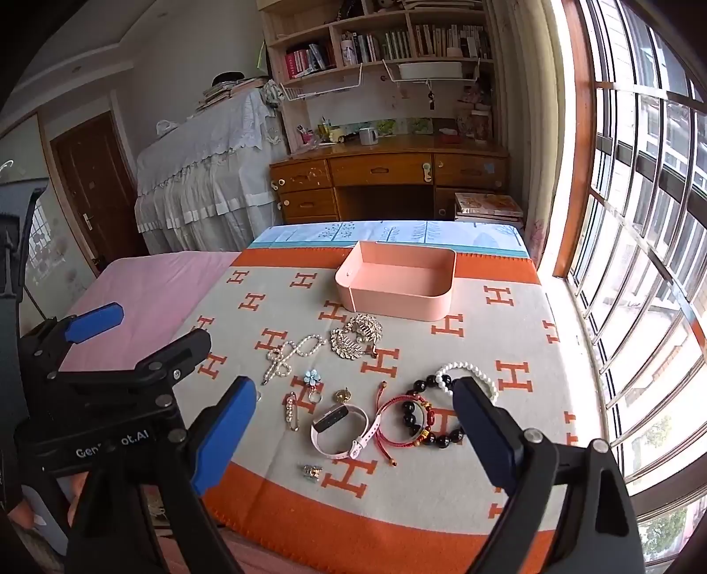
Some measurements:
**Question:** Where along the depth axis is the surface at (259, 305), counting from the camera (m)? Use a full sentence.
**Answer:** The surface at (259, 305) appears at a camera distance of 0.473 m.

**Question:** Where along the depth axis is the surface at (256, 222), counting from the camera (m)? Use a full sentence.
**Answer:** The surface at (256, 222) appears at a camera distance of 1.434 m.

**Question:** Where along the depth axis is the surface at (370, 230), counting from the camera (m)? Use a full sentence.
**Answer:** The surface at (370, 230) appears at a camera distance of 0.615 m.

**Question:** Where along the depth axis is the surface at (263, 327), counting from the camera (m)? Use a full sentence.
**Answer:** The surface at (263, 327) appears at a camera distance of 0.428 m.

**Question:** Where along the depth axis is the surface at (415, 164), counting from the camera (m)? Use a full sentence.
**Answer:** The surface at (415, 164) appears at a camera distance of 1.066 m.

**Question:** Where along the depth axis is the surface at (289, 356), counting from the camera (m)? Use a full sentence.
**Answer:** The surface at (289, 356) appears at a camera distance of 0.371 m.

